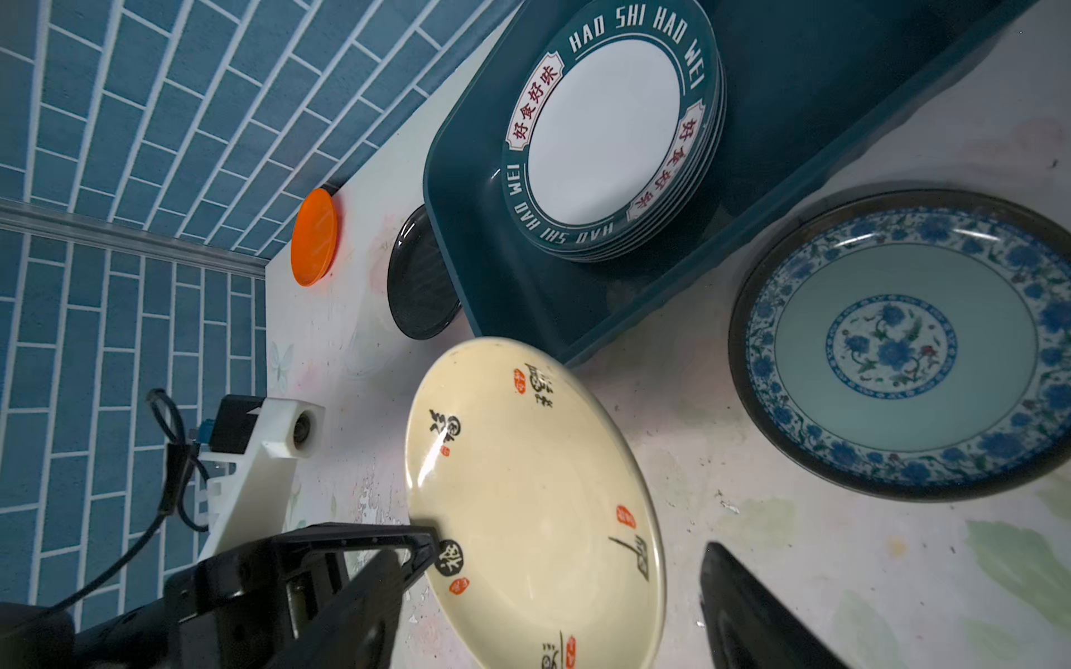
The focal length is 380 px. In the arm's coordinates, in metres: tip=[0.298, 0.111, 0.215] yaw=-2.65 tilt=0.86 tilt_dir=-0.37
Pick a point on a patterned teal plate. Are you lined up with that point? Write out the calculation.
Patterned teal plate: at (901, 328)
Where the gripper would land if it went straight down: (635, 513)
Gap right in the image ≈ 0.098 m
Gap up in the image ≈ 0.077 m
Image right, in the arm's axes = (cos(yaw), sin(yaw)) = (cos(-2.65), sin(-2.65)) = (-0.882, -0.472)
Image up, in the arm's axes = (-sin(yaw), cos(yaw)) = (0.472, -0.882)
Move = gap right * image right + gap up * image up = 0.098 * (-0.882, -0.472) + 0.077 * (0.472, -0.882) = (-0.050, -0.114) m
Goal = tip + move = (0.298, 0.111) + (-0.050, -0.114) = (0.248, -0.003) m
Distance to move = sqrt((-0.050)^2 + (-0.114)^2) = 0.124 m
Lined up (within 0.02 m)? 0.124 >= 0.02, so no
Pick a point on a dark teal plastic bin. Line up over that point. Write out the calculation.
Dark teal plastic bin: at (831, 66)
Where the gripper would land if it went straight down: (635, 513)
Gap right in the image ≈ 0.081 m
Gap up in the image ≈ 0.234 m
Image right, in the arm's axes = (cos(yaw), sin(yaw)) = (cos(-2.65), sin(-2.65)) = (-0.882, -0.472)
Image up, in the arm's axes = (-sin(yaw), cos(yaw)) = (0.472, -0.882)
Move = gap right * image right + gap up * image up = 0.081 * (-0.882, -0.472) + 0.234 * (0.472, -0.882) = (0.039, -0.245) m
Goal = tip + move = (0.298, 0.111) + (0.039, -0.245) = (0.337, -0.134) m
Distance to move = sqrt(0.039^2 + (-0.245)^2) = 0.248 m
Already lined up (within 0.02 m)? 0.248 >= 0.02, so no
